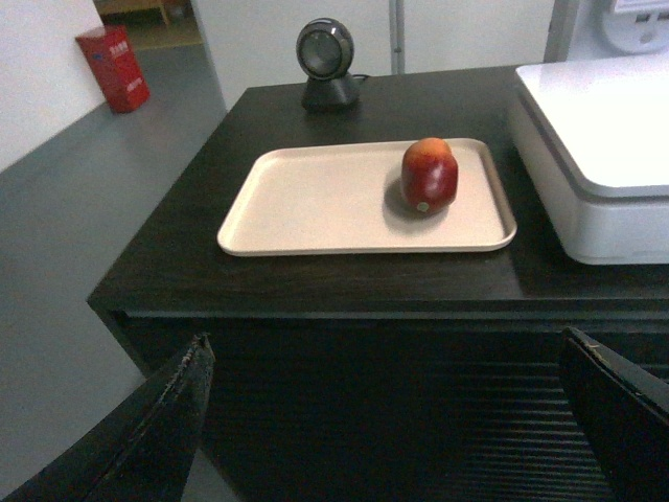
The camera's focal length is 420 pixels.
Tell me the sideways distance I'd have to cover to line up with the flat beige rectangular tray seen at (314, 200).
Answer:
left 0.043 m
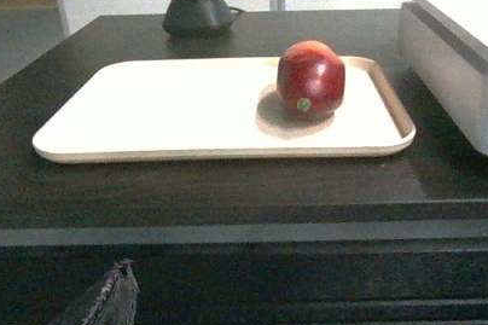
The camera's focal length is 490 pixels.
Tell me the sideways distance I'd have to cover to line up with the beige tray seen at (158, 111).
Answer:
left 0.129 m
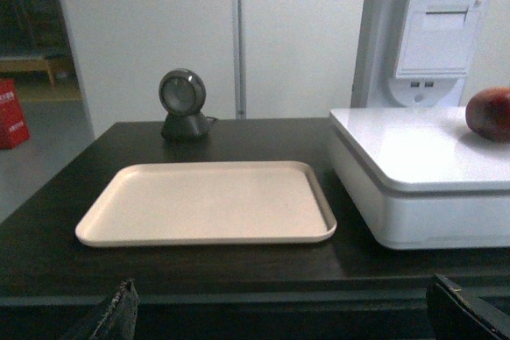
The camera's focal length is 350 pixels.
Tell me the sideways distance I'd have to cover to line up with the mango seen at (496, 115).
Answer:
right 0.265 m
